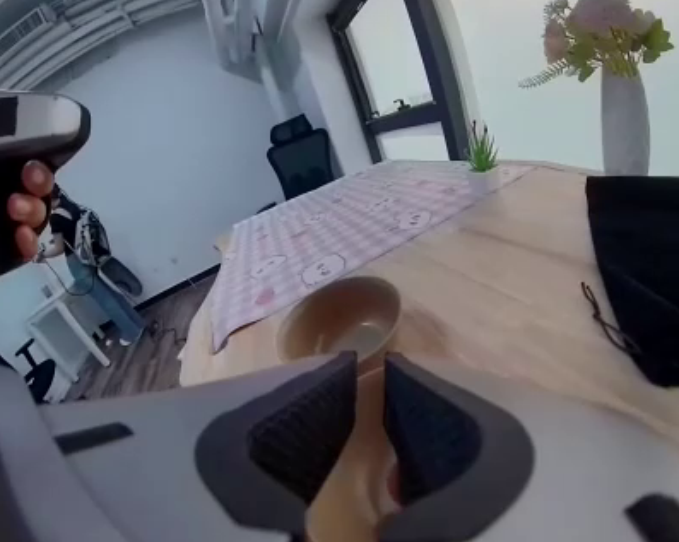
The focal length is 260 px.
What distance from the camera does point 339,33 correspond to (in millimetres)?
1353

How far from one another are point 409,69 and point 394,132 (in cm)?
48.1

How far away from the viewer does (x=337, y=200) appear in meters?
0.768

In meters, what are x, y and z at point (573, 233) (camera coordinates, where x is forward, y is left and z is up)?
(0.245, -0.292, 0.037)

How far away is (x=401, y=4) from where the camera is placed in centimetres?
82.5

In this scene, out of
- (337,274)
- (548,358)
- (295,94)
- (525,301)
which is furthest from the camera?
(295,94)

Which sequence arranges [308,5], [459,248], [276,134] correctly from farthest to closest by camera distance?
[276,134], [308,5], [459,248]

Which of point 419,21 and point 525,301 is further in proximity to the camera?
point 419,21

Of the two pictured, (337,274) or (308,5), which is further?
(308,5)

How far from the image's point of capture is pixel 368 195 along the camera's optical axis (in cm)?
69.1

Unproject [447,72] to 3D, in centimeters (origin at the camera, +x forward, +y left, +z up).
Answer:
(84.6, -45.2, 84.9)

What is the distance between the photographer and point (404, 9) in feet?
2.735

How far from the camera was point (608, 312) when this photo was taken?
0.153 metres

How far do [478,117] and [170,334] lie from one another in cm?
267.7

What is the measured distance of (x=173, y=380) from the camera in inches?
61.27

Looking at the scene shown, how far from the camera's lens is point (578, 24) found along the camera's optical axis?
14.2 cm

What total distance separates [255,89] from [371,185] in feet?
7.716

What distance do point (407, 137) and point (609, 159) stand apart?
54.44 inches

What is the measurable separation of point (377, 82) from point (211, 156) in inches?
72.41

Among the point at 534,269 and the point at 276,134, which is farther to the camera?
the point at 276,134

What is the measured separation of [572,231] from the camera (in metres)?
0.249

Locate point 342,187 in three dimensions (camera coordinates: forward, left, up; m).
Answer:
(0.900, -0.009, 0.302)

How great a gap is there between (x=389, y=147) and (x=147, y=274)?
285.6cm
